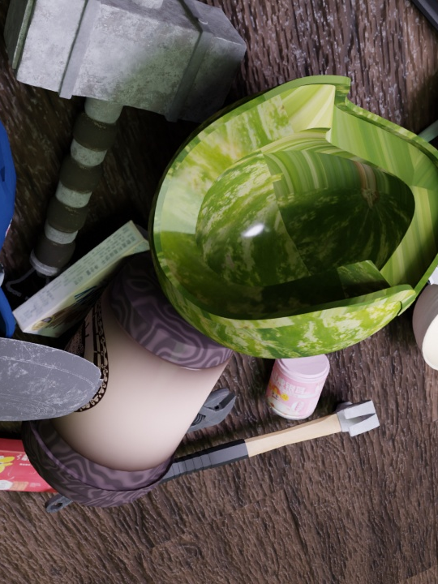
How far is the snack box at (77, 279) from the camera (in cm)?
74.1
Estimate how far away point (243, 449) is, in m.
0.958
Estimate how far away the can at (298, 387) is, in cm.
94.0
